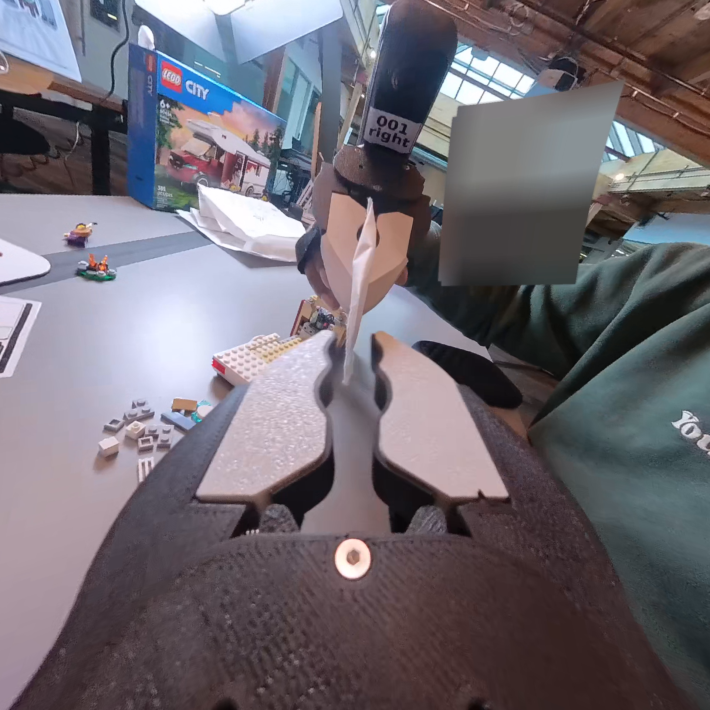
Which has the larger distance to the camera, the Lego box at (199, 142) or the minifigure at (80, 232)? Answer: the Lego box
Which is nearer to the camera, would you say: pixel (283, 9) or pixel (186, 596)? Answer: pixel (186, 596)
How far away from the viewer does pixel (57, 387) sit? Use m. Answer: 0.204 m
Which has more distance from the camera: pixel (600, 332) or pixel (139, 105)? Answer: pixel (139, 105)
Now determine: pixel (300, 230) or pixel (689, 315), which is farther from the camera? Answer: pixel (300, 230)
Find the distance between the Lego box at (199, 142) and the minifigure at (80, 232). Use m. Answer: 0.308 m
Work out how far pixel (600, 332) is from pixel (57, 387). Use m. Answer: 0.520 m
